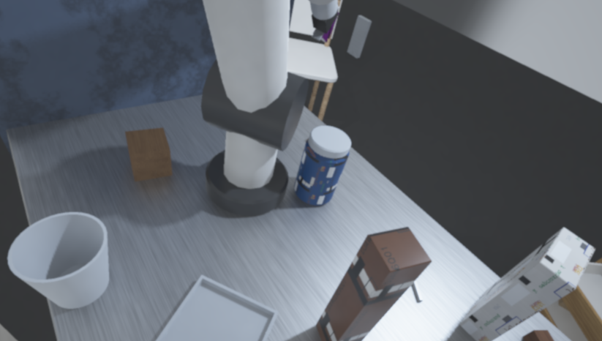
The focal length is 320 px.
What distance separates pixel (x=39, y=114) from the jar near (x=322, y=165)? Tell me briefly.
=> Straight-line distance, pixel (x=39, y=114) to the jar near (x=322, y=165): 19.3 inches.
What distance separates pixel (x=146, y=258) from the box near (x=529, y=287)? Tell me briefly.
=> Straight-line distance, pixel (x=146, y=258) to the box near (x=529, y=287): 17.9 inches.
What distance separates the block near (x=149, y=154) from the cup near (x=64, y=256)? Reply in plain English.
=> Straight-line distance, the block near (x=149, y=154) to the cup near (x=64, y=256): 6.8 inches.
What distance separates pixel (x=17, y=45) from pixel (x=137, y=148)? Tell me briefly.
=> Straight-line distance, pixel (x=17, y=45) to pixel (x=137, y=148): 9.0 inches.
